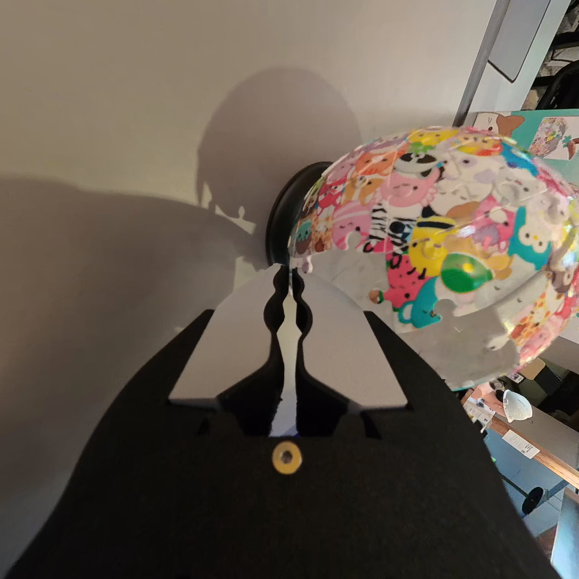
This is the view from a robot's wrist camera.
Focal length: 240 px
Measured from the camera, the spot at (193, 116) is 103 mm away.
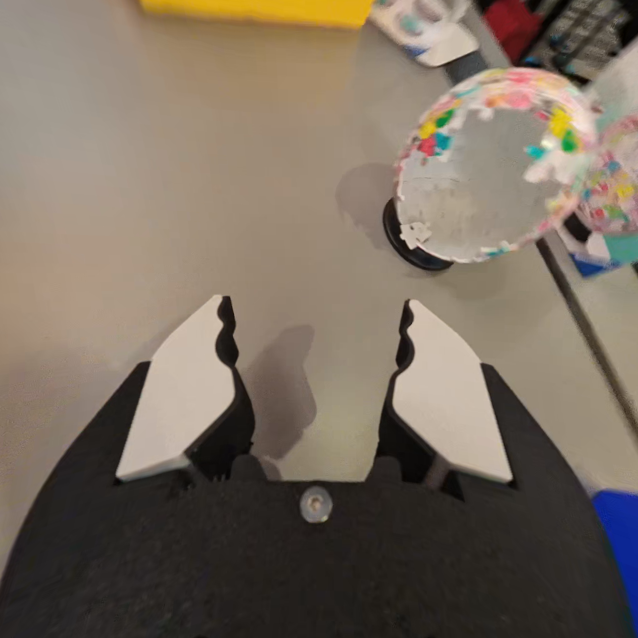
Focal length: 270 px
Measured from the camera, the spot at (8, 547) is 127 mm away.
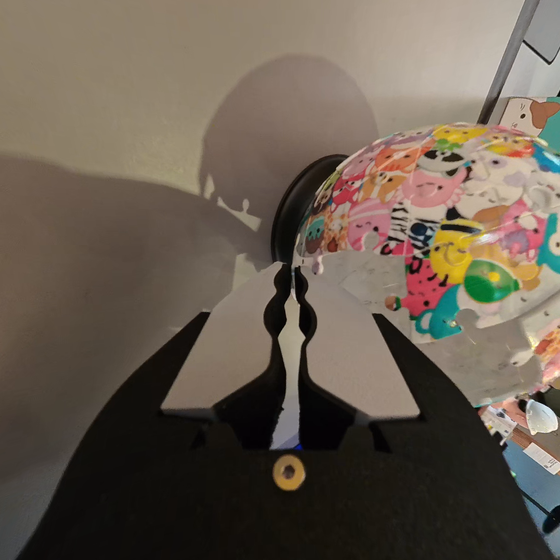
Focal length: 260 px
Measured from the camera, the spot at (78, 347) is 123 mm away.
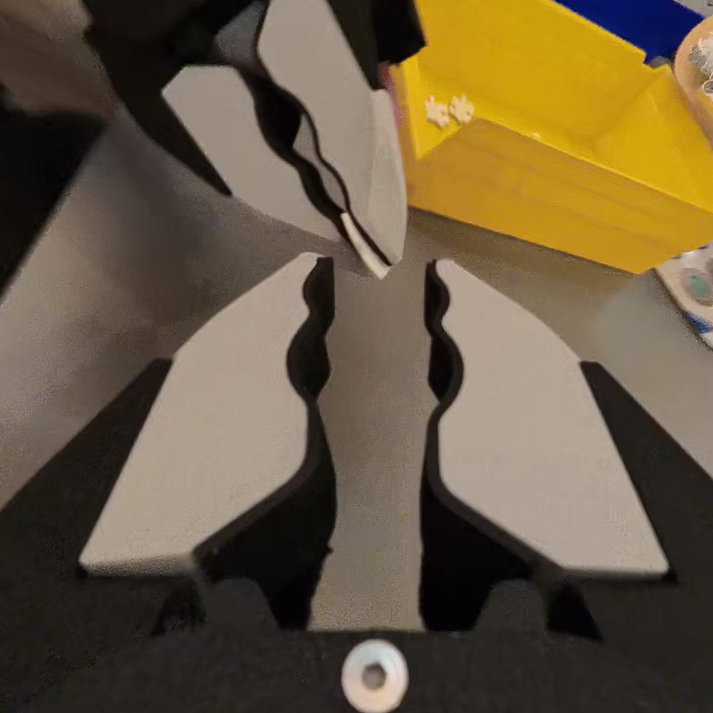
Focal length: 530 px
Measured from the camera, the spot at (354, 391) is 314 mm away.
